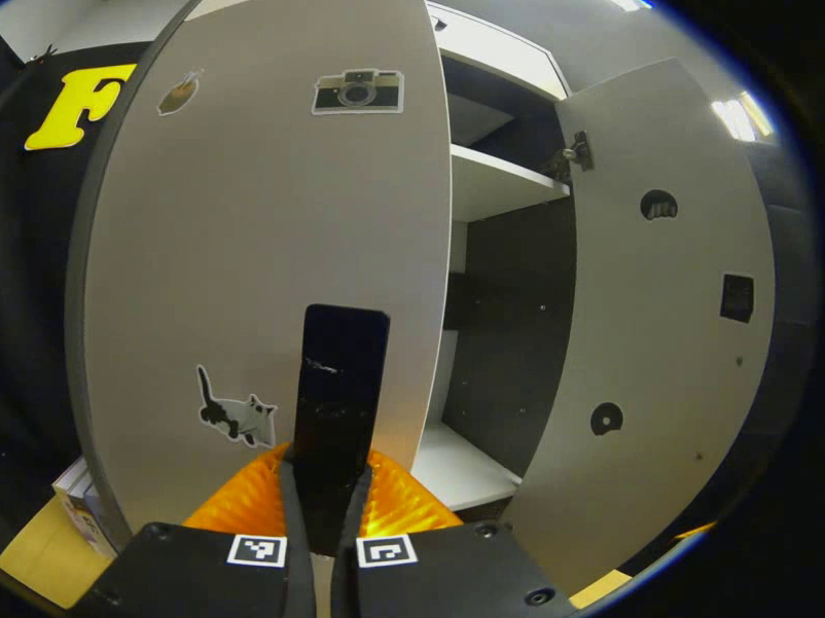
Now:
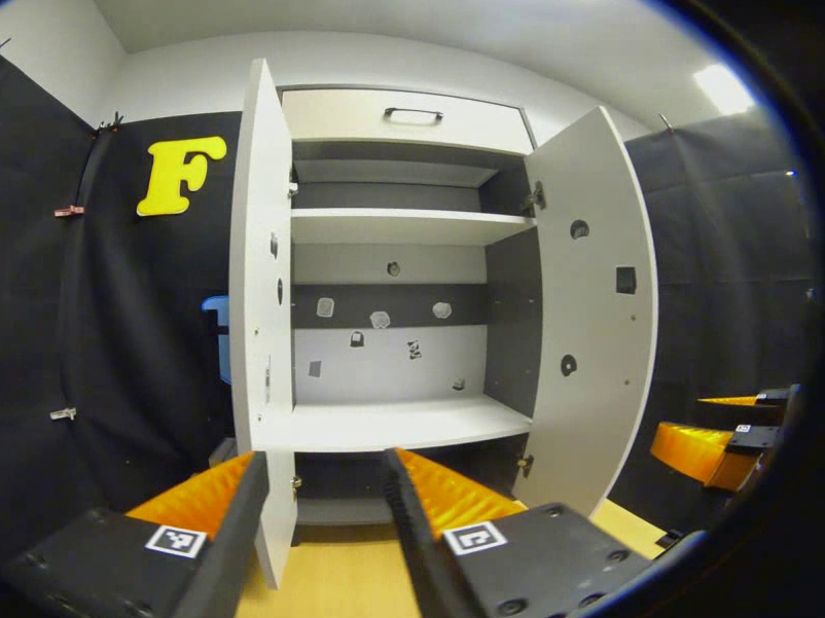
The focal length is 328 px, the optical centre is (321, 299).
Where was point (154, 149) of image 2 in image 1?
[69, 77]
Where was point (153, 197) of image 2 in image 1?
[47, 129]
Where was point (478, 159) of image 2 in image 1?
[493, 93]
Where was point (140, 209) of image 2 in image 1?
[29, 142]
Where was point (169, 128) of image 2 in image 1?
[96, 57]
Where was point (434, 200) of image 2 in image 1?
hidden
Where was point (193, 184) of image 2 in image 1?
[96, 113]
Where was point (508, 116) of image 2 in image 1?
[532, 53]
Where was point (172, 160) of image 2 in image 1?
[82, 88]
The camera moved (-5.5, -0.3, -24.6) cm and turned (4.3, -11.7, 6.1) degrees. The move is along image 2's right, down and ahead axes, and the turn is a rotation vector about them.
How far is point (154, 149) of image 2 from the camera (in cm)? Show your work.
In image 1: (69, 77)
Lens distortion: too large to triangulate
Depth by eye ≈ 85.5 cm
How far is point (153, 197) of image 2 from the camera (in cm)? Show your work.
In image 1: (47, 129)
Lens distortion: too large to triangulate
Depth by eye ≈ 84.3 cm
